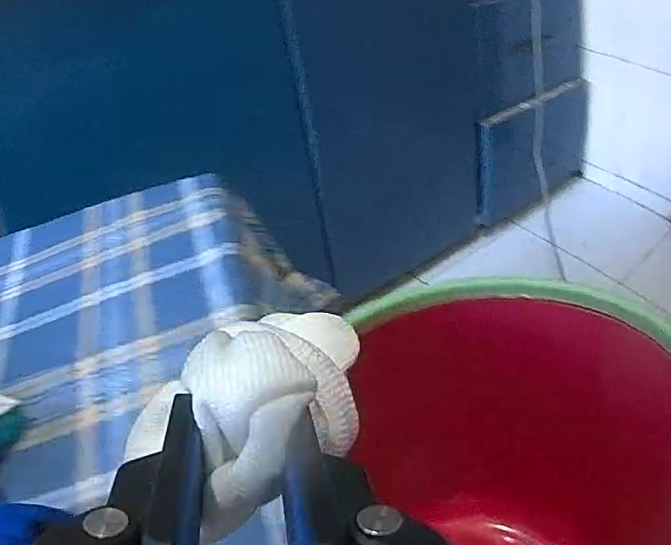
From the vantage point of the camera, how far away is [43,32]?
56.1 cm

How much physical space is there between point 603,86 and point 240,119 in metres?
0.92

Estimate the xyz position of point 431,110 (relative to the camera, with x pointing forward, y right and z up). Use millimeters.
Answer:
(990, 179, 287)

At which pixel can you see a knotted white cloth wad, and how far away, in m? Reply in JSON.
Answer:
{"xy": [275, 386], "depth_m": 0.108}

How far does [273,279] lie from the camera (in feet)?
1.45

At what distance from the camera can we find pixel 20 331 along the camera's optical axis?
0.34 meters

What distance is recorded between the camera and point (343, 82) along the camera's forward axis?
33.50 inches

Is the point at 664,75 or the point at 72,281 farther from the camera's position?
the point at 664,75

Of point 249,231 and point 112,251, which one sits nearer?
point 112,251

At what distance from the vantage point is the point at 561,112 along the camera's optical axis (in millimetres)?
1221

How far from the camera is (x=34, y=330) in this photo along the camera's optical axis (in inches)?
13.33

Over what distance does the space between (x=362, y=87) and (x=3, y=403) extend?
0.75 metres

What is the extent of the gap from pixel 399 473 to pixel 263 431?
1.134 ft

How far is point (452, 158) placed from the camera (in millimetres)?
1078

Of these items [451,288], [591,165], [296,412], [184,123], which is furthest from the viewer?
[591,165]

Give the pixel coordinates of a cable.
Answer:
(535,22)

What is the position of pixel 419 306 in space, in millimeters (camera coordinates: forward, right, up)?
(365, 55, -22)

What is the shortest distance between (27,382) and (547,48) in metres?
1.18

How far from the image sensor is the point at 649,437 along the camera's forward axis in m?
0.31
